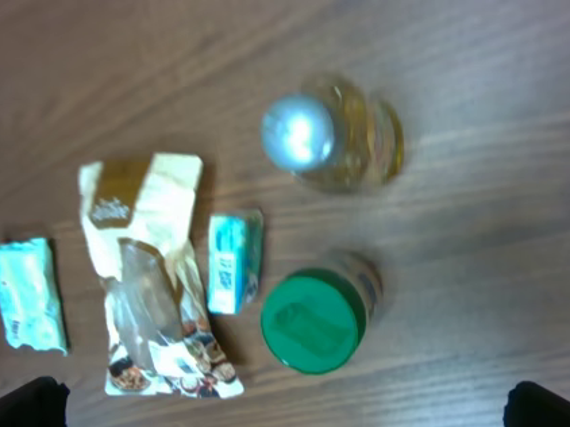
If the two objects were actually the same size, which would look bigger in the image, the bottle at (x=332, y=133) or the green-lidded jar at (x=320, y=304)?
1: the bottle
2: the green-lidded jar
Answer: 1
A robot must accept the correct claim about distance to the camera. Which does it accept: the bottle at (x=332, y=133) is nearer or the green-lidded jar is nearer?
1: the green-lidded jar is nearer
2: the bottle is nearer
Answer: 2
